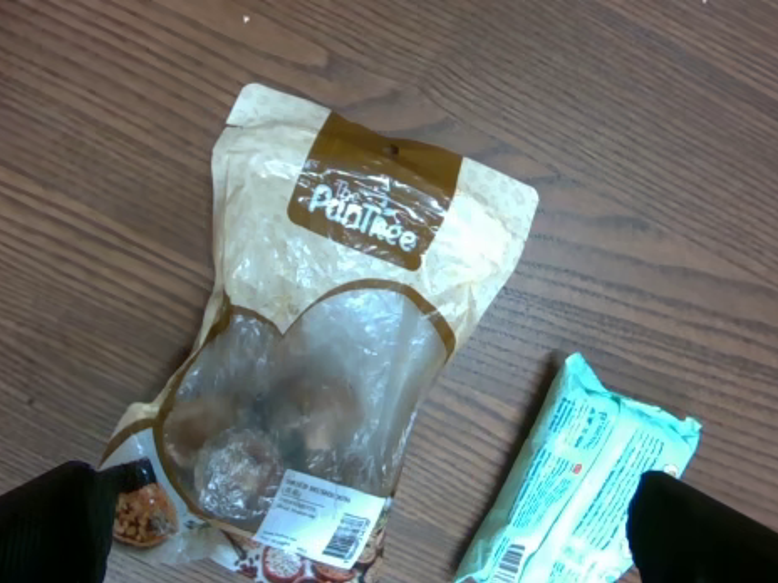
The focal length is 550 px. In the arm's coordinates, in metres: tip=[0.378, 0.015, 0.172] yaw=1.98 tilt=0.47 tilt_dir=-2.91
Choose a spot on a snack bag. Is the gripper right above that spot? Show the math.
Snack bag: pixel (331, 335)
Spot straight below the gripper: (332, 380)
Error right in the picture ≈ -0.001 m
Error up in the picture ≈ 0.020 m
Picture right, in the arm's axes = (cos(yaw), sin(yaw)) = (cos(1.98), sin(1.98)) = (-0.398, 0.917)
Picture up, in the arm's axes = (-sin(yaw), cos(yaw)) = (-0.917, -0.398)
Move = error right × picture right + error up × picture up = -0.001 × (-0.398, 0.917) + 0.020 × (-0.917, -0.398) = (-0.018, -0.009) m
Target = tip + move = (0.378, 0.015) + (-0.018, -0.009) = (0.360, 0.006) m
Distance to move = √((-0.018)² + (-0.009)²) = 0.02012 m
Lined up (within 0.02 m)? 0.02012 ≥ 0.02, so no
